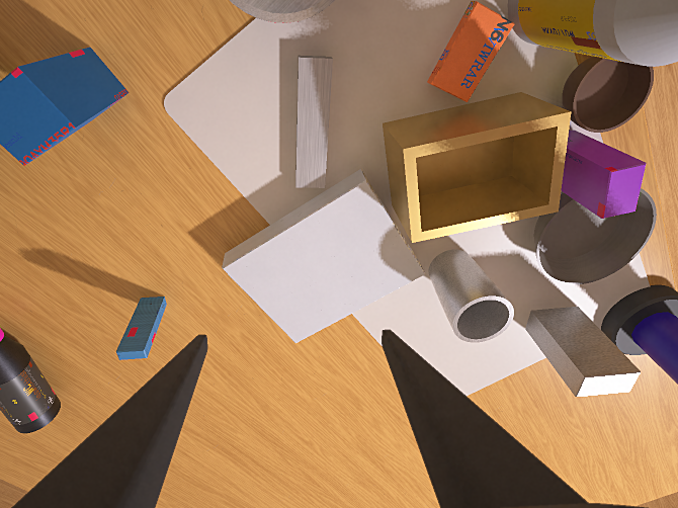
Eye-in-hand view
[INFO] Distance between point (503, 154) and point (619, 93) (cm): 9.8 centimeters
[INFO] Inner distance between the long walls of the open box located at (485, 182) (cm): 6.1 centimeters
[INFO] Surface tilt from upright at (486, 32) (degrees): 90°
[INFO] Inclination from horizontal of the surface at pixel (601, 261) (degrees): 65°
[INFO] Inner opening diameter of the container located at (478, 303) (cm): 4.5 centimeters
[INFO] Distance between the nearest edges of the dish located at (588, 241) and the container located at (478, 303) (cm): 4.9 centimeters
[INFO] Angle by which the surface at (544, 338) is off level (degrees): 90°
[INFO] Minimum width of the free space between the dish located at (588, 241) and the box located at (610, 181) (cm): 0.8 centimeters
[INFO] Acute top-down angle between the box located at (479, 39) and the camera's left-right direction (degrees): 64°
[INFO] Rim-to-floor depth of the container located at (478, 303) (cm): 7.1 centimeters
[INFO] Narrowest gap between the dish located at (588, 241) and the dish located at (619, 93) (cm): 4.8 centimeters
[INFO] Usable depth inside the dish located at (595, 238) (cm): 2.5 centimeters
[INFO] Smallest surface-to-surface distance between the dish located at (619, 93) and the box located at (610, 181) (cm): 0.5 centimeters
